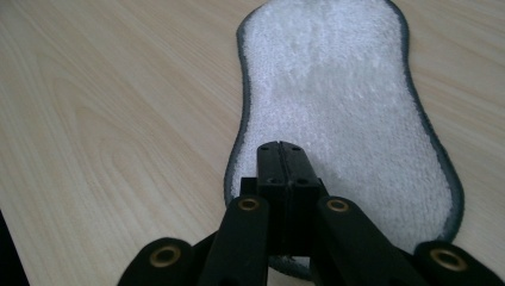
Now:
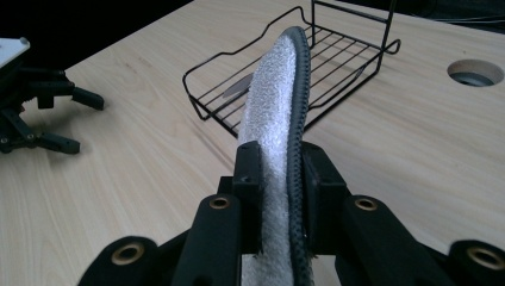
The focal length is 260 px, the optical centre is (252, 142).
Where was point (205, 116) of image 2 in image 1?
out of view
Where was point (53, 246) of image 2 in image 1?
[49, 57]
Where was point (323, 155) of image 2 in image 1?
on the gripper
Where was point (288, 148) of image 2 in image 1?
moved
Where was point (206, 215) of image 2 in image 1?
on the gripper
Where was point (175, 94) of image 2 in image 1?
out of view
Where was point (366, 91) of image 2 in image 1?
out of view
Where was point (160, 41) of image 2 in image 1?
out of view
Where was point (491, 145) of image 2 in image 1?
out of view
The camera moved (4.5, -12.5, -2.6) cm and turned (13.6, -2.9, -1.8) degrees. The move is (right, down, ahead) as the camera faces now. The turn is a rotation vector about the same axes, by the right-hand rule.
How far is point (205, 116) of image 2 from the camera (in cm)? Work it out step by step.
Same point in image 1: out of view, so can't triangulate
Estimated depth ≈ 32.8 cm
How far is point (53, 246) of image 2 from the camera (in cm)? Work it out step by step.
Same point in image 1: (49, 57)
Lens distortion: small
Without the rotation = (49, 57) rotated by (-13.6, 2.9, 1.8) degrees = (80, 118)
Shift in y = 118 − 246 = -128 px
Pixels from centre = 118 − 142 = -24 px
Depth = (focal length × move down − pixels from centre × move ahead) ÷ shift = (260 × (-12.5) − (-24) × (-2.6)) ÷ (-128) = (-3250 − 62.4) ÷ (-128) = -3312.4 ÷ (-128) = 25.9 cm
